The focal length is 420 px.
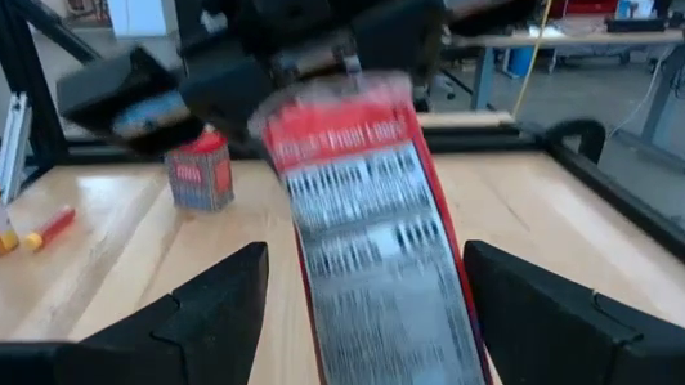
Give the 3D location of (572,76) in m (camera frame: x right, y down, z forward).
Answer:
(2.313, -1.171, 4.273)

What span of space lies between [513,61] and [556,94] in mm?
756

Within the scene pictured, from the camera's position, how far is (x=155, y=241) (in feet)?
1.399

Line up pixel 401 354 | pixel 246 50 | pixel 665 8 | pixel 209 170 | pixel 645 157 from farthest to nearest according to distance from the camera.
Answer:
pixel 645 157, pixel 665 8, pixel 209 170, pixel 246 50, pixel 401 354

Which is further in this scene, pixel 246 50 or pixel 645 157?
pixel 645 157

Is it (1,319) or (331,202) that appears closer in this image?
(331,202)

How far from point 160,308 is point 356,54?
0.366ft

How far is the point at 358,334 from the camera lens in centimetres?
9.5

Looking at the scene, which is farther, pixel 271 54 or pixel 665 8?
pixel 665 8

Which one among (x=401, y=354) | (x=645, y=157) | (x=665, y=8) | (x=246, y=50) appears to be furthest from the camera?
(x=645, y=157)

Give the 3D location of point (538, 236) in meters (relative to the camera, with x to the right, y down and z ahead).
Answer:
(0.202, 0.045, 0.439)

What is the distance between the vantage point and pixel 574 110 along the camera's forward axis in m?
3.333

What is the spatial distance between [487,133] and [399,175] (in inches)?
23.43

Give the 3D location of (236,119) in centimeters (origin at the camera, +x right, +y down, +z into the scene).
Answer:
(-3.6, -2.5, 14.0)

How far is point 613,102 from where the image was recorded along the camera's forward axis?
11.437ft

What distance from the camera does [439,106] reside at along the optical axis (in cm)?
332.3

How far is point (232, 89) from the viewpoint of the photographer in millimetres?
135

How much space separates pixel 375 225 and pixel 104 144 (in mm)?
638

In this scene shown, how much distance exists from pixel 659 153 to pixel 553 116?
2.464 feet

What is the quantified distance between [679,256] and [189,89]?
465 mm

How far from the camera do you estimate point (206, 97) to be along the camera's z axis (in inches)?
5.27

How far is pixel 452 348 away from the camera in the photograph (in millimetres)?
94

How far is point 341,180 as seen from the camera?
101mm
